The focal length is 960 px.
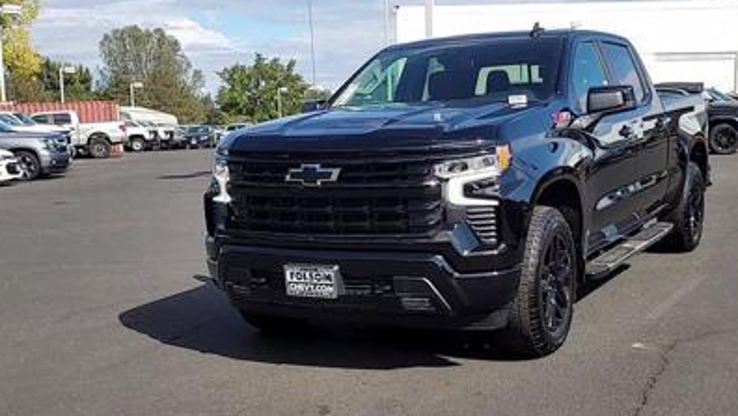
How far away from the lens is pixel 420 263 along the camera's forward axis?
5.02 m

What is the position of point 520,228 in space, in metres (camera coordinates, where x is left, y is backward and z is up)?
(-0.84, -5.25, -0.11)

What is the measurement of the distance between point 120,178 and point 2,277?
15.8 m

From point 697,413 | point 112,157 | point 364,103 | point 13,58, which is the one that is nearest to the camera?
point 697,413

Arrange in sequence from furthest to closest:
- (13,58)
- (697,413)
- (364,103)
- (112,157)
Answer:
(13,58)
(112,157)
(364,103)
(697,413)

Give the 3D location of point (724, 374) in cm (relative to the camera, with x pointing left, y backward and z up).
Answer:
(-200, -523, -93)

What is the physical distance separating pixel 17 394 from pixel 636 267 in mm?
5412

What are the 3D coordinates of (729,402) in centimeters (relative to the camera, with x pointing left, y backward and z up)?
(-185, -475, -99)

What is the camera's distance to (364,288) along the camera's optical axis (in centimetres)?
521

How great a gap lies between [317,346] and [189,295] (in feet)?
7.31

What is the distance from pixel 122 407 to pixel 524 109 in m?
2.84

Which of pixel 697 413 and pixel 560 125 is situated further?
pixel 560 125

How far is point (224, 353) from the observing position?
241 inches

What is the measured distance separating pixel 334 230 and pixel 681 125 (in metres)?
4.60

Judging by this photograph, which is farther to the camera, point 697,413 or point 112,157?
point 112,157

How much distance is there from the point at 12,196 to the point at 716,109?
56.3 ft

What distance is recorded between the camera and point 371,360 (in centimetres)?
578

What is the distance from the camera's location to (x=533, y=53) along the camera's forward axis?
21.7ft

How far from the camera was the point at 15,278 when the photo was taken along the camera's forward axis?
9.47 meters

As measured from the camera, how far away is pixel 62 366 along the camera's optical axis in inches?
237

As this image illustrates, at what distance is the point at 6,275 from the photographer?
383 inches

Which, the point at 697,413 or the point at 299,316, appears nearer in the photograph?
the point at 697,413

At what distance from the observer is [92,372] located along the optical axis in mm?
5842
